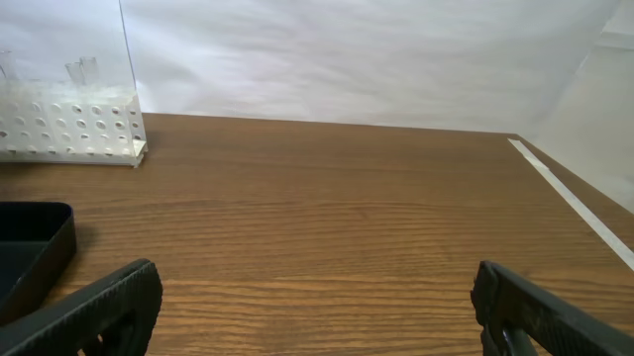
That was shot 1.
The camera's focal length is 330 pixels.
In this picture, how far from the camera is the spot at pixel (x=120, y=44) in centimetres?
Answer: 52.3
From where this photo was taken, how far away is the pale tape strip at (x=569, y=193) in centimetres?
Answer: 51.3
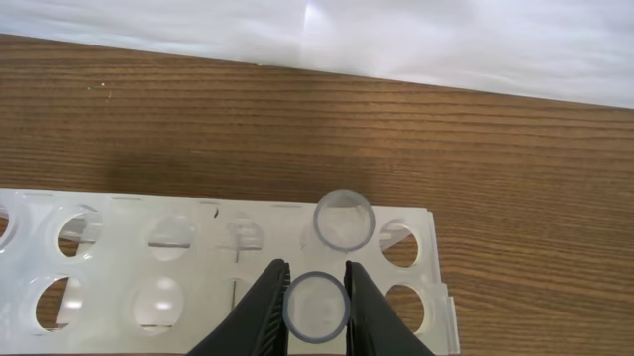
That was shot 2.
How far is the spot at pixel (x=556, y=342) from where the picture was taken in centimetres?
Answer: 20.8
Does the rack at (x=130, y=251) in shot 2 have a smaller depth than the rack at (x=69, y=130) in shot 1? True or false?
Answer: True.
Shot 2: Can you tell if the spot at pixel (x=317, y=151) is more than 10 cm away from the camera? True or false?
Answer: True.
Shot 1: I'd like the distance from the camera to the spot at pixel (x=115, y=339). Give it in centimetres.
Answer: 8.2
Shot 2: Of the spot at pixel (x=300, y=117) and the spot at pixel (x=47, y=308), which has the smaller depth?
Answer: spot at pixel (x=47, y=308)
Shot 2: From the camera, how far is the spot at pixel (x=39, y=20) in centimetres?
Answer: 24.4
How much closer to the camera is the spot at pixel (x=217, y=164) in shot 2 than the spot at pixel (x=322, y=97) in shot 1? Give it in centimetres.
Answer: 37.8
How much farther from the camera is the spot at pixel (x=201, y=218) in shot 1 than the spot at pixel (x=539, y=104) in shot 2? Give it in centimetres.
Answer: 7.8
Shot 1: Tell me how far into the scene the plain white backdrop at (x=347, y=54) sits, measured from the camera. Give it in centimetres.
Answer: 56.8
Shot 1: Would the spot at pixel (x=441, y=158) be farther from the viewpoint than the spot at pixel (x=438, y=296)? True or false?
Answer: True.
